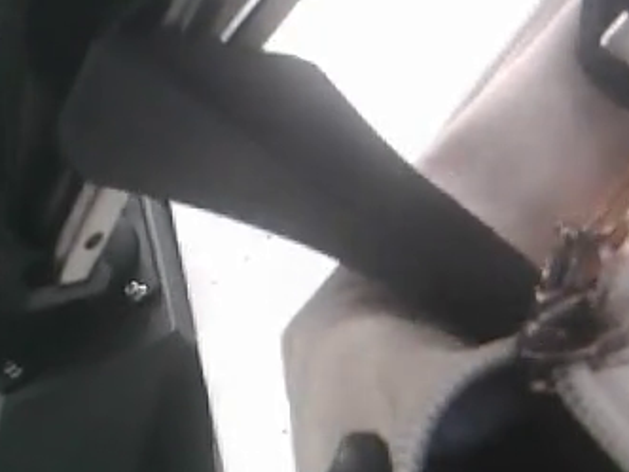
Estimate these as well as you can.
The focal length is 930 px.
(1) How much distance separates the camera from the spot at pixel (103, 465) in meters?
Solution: 0.421
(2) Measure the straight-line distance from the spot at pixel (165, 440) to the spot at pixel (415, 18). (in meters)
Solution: 0.243
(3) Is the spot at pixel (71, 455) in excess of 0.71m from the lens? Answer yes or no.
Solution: No
